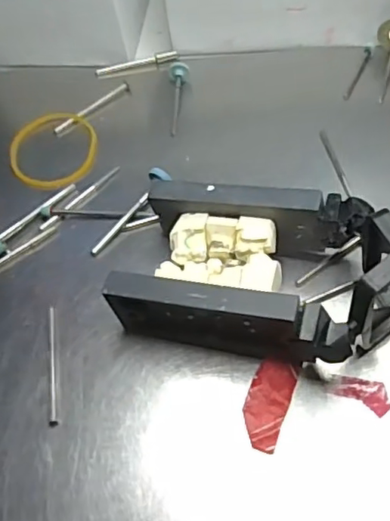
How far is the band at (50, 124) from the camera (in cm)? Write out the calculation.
Opposite edges: (8, 151), (97, 151)
Actual span ≈ 4.0 cm
Span in pixels = 97 - 8 = 89 px
Focal length ≈ 580 px
Depth = focal length · actual span / span in pixels = 580 · 4.0 / 89 = 26.1 cm
